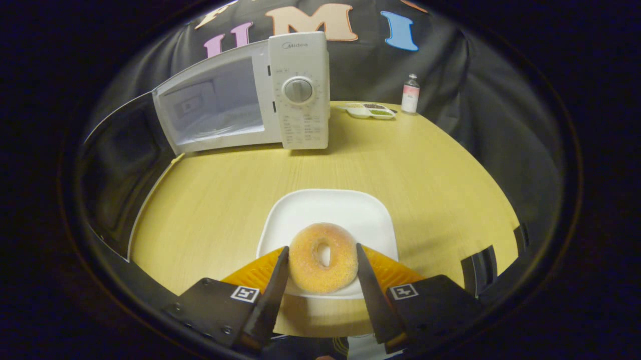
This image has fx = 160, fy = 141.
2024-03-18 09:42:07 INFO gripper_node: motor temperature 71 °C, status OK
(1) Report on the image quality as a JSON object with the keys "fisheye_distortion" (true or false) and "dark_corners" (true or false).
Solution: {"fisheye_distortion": true, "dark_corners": true}
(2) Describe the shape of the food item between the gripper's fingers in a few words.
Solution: A ring with a central hole
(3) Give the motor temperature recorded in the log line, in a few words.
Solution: 71 °C
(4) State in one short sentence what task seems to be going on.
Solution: The gripper seems to be picking up or placing a donut, perhaps to heat it in the open microwave.
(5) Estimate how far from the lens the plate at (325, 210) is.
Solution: roughly 19.4 centimetres
